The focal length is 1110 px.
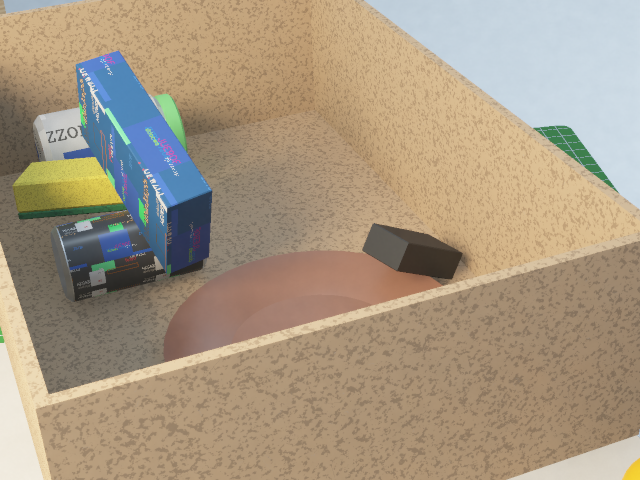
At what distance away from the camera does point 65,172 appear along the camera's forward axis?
3.214 feet

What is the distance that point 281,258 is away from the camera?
3.187 feet

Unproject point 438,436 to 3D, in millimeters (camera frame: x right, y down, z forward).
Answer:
(76, 126, 712)

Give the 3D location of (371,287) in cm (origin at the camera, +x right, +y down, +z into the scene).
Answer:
(4.3, 4.0, 93.9)

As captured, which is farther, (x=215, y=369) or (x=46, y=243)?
(x=46, y=243)

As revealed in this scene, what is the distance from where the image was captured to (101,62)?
0.910 metres

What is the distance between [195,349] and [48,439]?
0.283 metres

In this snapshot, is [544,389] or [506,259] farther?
[506,259]

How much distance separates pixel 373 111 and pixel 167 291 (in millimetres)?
284

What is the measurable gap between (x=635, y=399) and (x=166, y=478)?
13.20 inches

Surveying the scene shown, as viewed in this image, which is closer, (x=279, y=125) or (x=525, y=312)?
(x=525, y=312)

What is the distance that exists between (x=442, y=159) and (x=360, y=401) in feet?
1.163

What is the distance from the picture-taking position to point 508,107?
289.7 centimetres

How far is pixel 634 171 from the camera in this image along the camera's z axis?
2.586 meters

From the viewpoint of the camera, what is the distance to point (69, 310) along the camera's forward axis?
0.943 m

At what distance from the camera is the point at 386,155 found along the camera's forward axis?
1.089 m

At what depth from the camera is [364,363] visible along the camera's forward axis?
656 millimetres
